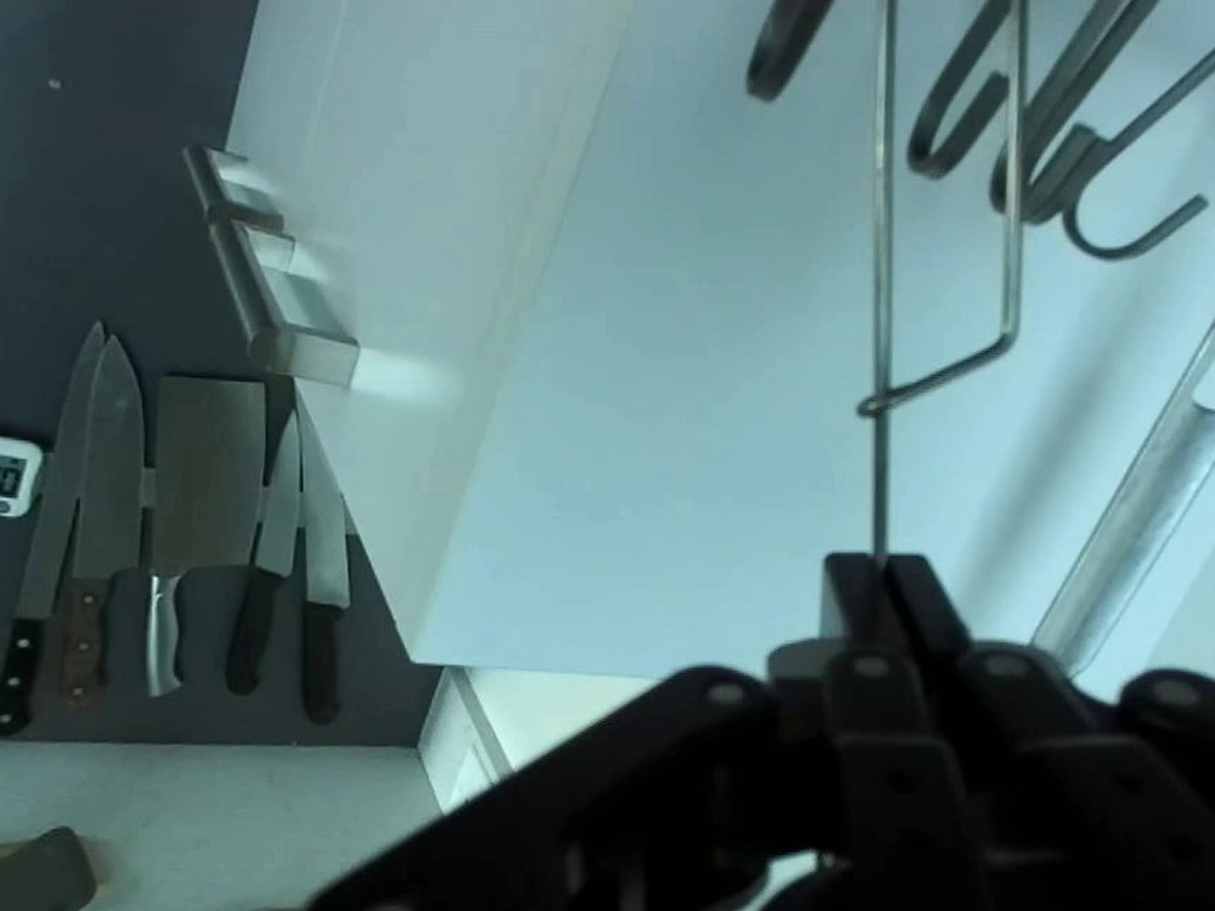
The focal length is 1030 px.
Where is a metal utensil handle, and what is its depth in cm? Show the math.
Pixel: (1194, 428)
Edge pixels: (1131, 467), (1190, 501)
Apparent span = √((1190 − 1131)² + (501 − 467)²) = 68 px
Physical span ≈ 1.8 cm
Depth = focal length × physical span ÷ apparent span = 1030 × 1.8 ÷ 68 = 27.3 cm
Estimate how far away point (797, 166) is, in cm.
25.4
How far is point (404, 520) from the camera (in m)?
0.299
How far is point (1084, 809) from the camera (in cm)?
9.3
